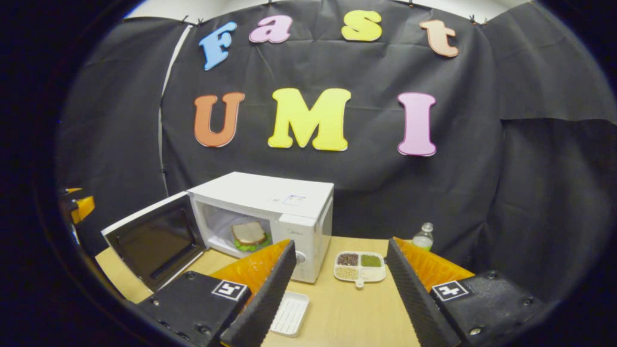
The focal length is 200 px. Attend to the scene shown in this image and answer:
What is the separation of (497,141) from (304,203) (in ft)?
2.889

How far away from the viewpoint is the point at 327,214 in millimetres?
546

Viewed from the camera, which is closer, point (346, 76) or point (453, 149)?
point (453, 149)

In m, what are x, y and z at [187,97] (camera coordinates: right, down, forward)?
(-0.804, -0.533, 0.953)

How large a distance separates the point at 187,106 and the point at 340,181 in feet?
3.470

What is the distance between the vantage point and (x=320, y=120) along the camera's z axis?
81.4 centimetres

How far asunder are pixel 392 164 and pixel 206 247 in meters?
0.810

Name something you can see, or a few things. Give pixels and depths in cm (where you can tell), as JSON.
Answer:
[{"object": "microwave", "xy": [268, 220]}, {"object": "bottle", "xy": [423, 236], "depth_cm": 41.5}, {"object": "empty white tray", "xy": [290, 313]}]

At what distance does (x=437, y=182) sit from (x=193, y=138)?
1.320m

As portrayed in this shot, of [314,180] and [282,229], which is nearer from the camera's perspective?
[282,229]

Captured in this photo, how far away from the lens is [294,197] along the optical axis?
1.699 feet

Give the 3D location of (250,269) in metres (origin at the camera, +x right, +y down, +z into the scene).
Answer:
(-0.038, 0.067, 0.102)

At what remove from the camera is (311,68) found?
0.773m

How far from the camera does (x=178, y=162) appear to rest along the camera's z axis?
106.3 cm

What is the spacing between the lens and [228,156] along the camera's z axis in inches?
37.31

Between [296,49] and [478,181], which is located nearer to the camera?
[478,181]

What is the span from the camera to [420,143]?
682mm

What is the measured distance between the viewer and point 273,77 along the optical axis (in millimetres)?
814
